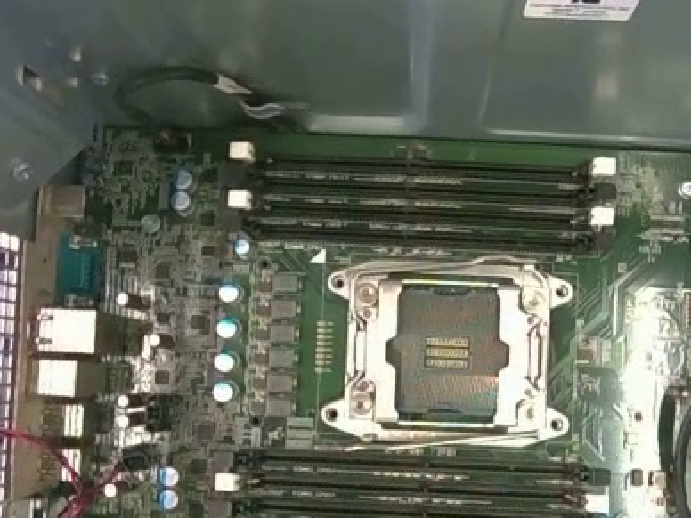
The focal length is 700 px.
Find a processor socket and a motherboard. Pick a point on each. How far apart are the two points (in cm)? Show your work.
Processor socket: pixel (446, 337), depth: about 29.8 cm
Motherboard: pixel (387, 360), depth: about 29.7 cm
Offset in the image plane: about 2.7 cm
Depth offset = 29.8 - 29.7 = 0.1 cm
Distance = sqrt(offset in the image plane^2 + depth offset^2) = sqrt(2.7^2 + 0.1^2) = 2.7 cm
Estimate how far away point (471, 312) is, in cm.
29.8
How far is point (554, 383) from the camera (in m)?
0.298
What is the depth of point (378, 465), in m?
0.297
